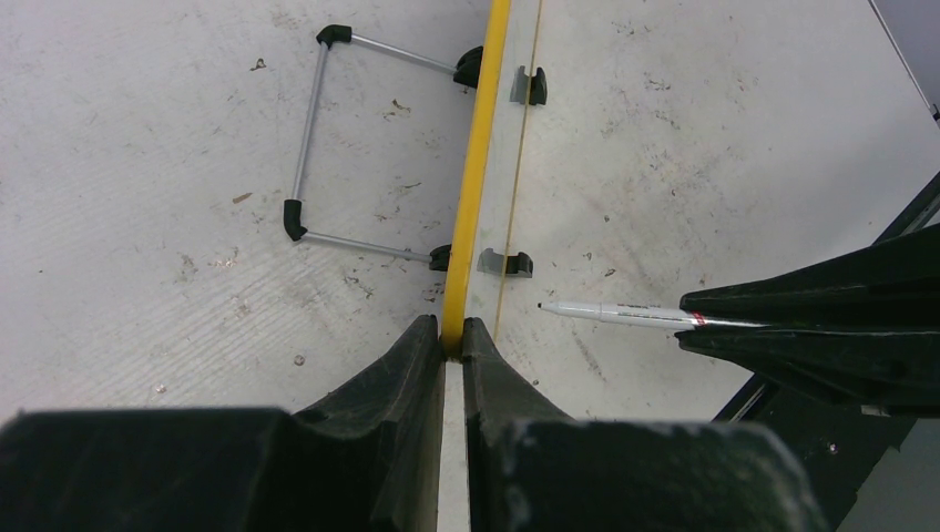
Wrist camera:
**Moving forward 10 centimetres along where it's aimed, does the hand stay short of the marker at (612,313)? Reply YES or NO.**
NO

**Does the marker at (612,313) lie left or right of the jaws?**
right

